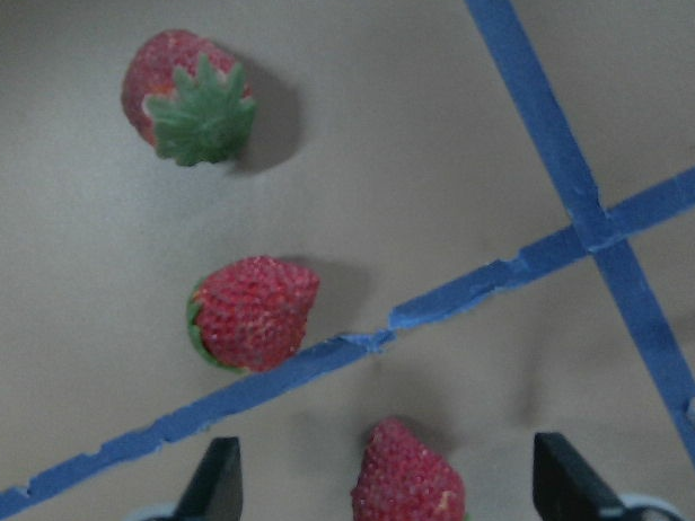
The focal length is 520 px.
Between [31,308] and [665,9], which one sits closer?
[665,9]

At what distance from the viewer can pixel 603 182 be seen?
13.9 centimetres

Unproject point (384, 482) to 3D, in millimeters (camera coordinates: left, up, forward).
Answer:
(-10, -58, 137)

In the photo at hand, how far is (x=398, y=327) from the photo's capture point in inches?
6.01

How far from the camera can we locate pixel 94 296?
16.4 cm

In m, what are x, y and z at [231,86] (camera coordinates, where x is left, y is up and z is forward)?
(0.028, 0.042, 0.126)

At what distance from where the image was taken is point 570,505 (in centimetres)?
12.4

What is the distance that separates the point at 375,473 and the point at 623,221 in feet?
0.310

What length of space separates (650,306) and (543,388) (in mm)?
37

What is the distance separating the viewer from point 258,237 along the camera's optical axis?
15.4 cm

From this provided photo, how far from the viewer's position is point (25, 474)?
0.178 meters

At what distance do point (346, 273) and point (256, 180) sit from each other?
0.037 metres

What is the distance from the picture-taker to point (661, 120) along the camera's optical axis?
13.5 cm

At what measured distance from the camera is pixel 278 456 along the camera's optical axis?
16.5cm

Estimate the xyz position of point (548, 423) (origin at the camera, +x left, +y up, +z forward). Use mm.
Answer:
(-58, -47, 151)

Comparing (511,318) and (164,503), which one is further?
(164,503)

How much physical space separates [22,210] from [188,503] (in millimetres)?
108

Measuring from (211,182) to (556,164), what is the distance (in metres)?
0.097

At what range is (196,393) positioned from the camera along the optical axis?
16.5cm

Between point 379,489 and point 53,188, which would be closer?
point 379,489

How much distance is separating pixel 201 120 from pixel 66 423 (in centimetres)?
11.7
